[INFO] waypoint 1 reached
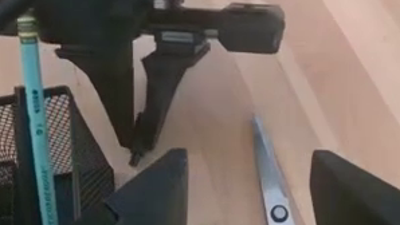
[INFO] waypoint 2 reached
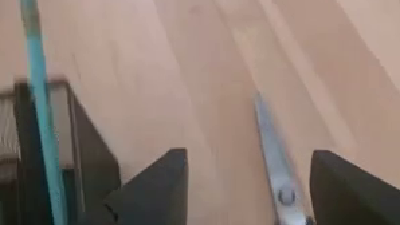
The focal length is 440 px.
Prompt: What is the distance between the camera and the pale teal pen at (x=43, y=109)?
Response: About 7.7 in

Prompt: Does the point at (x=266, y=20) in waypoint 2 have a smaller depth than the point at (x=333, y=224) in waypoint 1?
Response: No

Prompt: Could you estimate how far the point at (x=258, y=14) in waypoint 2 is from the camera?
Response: About 14.1 in

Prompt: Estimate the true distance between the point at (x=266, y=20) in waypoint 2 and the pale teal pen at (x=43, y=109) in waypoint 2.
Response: About 8.4 in

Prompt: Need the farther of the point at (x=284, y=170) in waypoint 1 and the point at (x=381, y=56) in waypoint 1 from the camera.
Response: The point at (x=381, y=56) in waypoint 1

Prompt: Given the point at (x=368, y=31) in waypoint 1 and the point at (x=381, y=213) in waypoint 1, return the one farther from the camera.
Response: The point at (x=368, y=31) in waypoint 1

